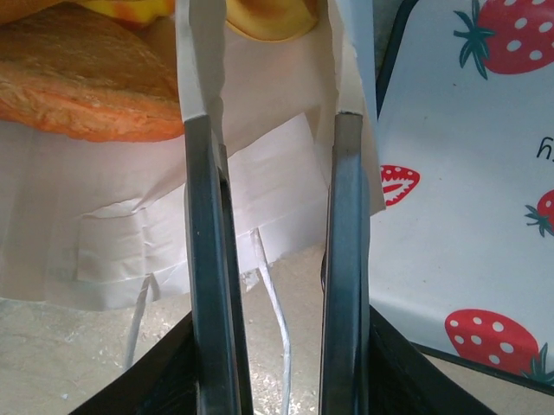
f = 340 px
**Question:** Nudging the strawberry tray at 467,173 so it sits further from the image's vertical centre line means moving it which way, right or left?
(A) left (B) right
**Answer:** B

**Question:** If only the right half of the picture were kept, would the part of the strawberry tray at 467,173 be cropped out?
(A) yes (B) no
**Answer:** B

